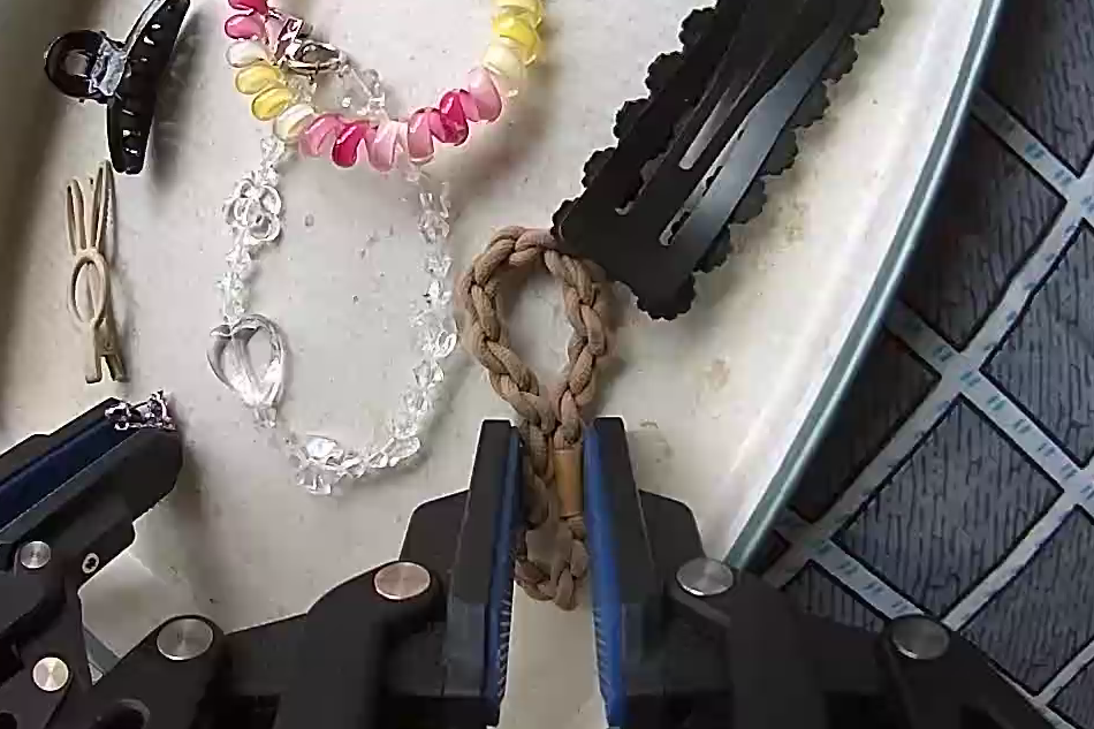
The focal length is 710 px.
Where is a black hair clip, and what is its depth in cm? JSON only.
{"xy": [689, 162], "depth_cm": 11.8}
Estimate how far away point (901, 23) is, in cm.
11.4
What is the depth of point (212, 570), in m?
0.156
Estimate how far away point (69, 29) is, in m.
0.161
